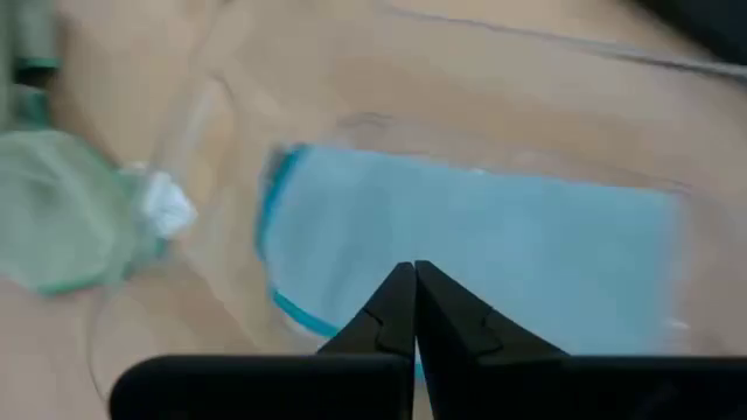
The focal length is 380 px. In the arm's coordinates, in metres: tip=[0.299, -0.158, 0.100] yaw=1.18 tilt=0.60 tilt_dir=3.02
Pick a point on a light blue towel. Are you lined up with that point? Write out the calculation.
Light blue towel: pixel (556, 245)
Spot straight below the gripper: (427, 285)
Offset right in the image ≈ 0.065 m
Offset up in the image ≈ 0.019 m
Image right, in the arm's axes = (cos(yaw), sin(yaw)) = (cos(1.18), sin(1.18)) = (0.381, 0.925)
Image up, in the arm's axes = (-sin(yaw), cos(yaw)) = (-0.925, 0.381)
Move = offset right × image right + offset up × image up = 0.065 × (0.381, 0.925) + 0.019 × (-0.925, 0.381) = (0.007, 0.067) m
Target = tip + move = (0.299, -0.158) + (0.007, 0.067) = (0.306, -0.091) m
Length of the move = √(0.007² + 0.067²) = 0.067 m
Lined up (within 0.02 m)? 0.067 ≥ 0.02, so no
